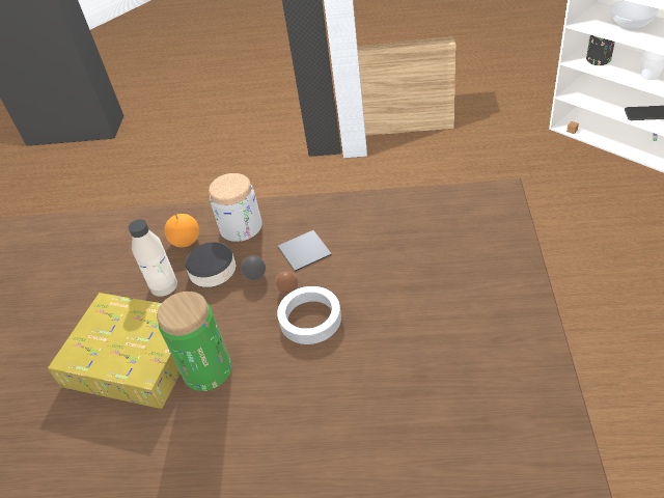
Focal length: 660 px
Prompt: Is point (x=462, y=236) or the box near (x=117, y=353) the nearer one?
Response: the box near (x=117, y=353)

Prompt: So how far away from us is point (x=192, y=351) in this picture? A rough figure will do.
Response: 93 centimetres

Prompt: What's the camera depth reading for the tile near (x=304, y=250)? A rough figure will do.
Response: 120 centimetres

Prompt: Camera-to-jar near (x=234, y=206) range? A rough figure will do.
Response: 117 centimetres

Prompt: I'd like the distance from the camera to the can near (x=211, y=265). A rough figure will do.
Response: 115 centimetres

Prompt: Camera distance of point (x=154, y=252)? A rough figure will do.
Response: 109 centimetres

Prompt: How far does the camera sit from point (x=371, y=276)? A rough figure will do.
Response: 114 centimetres

